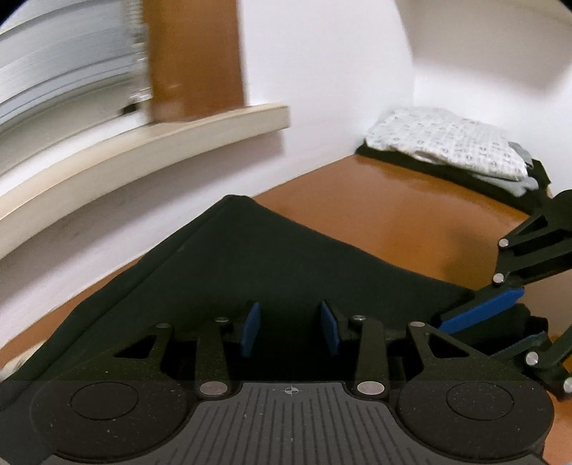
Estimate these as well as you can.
**is the point at (474, 124) nearer to camera compared to the wooden table at (393, 215)
Yes or no?**
No.

**The point at (129, 216) or the point at (295, 16): which one is nearer the camera?**
The point at (129, 216).

**How distant is the point at (113, 143) from the wooden table at (393, 215) (cm)?**
29.2 centimetres.

**Distance of the point at (113, 143) from the lens (cm)?**
19.4 centimetres.

**What's the distance to the point at (434, 224) from the camera position (cm)?**
24.8 centimetres.

**Say the depth of the point at (457, 62). [cm]**
49.2 centimetres.

